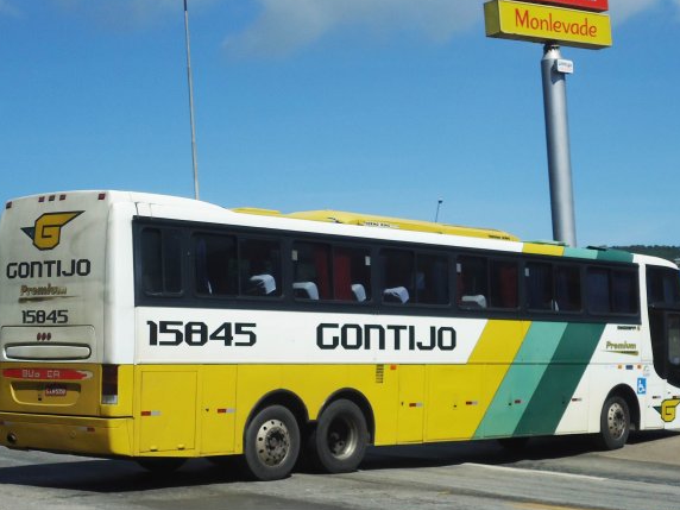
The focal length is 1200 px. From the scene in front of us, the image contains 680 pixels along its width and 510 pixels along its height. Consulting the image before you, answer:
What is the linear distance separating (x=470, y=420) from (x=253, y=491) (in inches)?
206

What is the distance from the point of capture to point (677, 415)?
22.7 m

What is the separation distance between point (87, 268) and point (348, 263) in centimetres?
401

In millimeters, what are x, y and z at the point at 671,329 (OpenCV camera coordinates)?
(6226, 1409, 22578)

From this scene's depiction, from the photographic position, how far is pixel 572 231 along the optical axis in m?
36.1

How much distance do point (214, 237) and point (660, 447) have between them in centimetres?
1105

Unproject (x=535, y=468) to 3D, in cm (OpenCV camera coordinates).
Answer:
(300, 328, 1839)

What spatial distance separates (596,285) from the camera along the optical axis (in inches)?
820

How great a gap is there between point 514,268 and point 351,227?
11.9 ft

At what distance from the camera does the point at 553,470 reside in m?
18.3

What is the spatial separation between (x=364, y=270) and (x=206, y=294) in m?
2.94

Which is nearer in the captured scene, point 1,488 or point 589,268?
point 1,488

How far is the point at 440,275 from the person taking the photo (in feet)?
58.0

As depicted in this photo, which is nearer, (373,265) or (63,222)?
(63,222)

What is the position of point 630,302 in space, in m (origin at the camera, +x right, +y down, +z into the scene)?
(5.25, 0.86, 21.71)

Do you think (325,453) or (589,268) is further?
(589,268)

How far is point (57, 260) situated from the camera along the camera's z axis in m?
14.1

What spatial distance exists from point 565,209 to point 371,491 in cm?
2330

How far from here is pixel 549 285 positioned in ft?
64.8

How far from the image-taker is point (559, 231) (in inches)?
1413

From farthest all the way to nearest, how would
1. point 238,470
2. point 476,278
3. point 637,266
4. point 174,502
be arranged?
point 637,266 > point 476,278 > point 238,470 > point 174,502

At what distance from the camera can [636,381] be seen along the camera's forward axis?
21.8 meters

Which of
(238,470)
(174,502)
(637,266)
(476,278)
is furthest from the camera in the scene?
(637,266)
